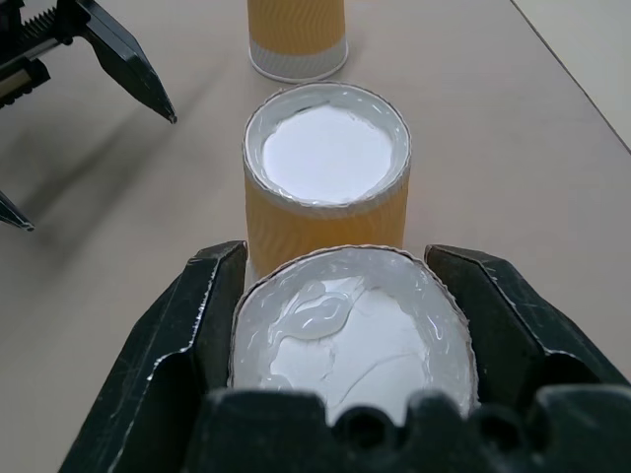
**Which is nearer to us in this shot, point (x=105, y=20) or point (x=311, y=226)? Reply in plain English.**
Looking at point (x=105, y=20) and point (x=311, y=226), the camera sits closer to point (x=311, y=226).

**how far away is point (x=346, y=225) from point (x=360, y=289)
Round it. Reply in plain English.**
The estimated distance from point (x=346, y=225) to point (x=360, y=289) is 3 centimetres.

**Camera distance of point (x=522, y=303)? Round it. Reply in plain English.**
The image puts point (x=522, y=303) at a depth of 7 centimetres.

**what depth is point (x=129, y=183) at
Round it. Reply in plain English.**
Point (x=129, y=183) has a depth from the camera of 22 centimetres.

